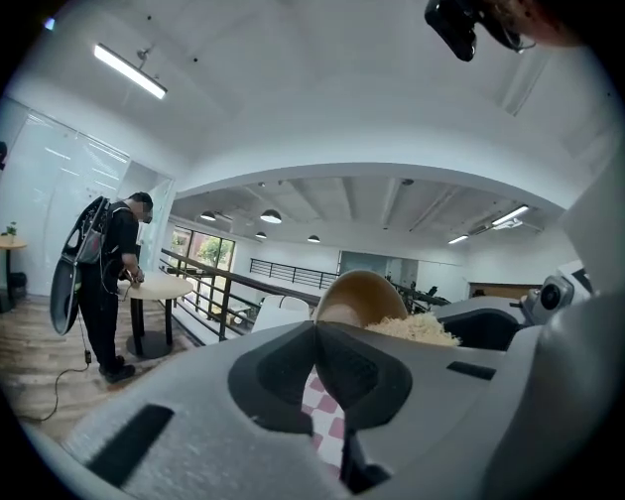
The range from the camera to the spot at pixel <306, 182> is 4.36m.
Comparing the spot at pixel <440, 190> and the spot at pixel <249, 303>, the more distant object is the spot at pixel <440, 190>.
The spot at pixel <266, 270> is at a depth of 7.67m.
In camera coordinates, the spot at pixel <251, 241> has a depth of 7.85m.
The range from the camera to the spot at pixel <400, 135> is 1.03m.
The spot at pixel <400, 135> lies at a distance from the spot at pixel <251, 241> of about 8.00m.
